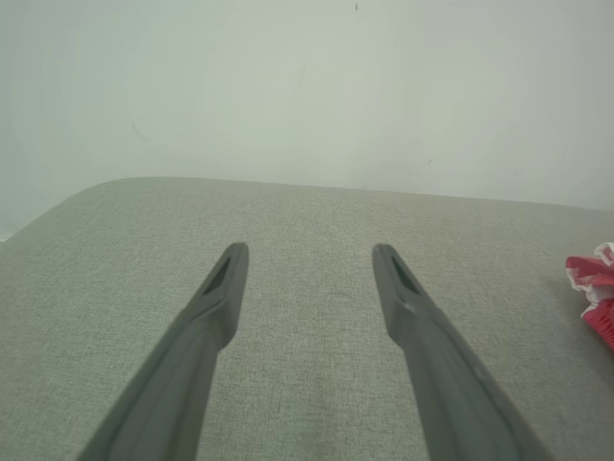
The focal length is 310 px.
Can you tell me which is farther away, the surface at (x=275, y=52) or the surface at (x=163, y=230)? the surface at (x=275, y=52)
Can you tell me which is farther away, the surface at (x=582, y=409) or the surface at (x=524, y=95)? the surface at (x=524, y=95)
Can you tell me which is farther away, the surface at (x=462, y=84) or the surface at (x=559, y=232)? the surface at (x=462, y=84)
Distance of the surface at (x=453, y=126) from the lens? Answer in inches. 22.8 inches
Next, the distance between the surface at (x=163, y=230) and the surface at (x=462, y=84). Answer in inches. 21.3 inches
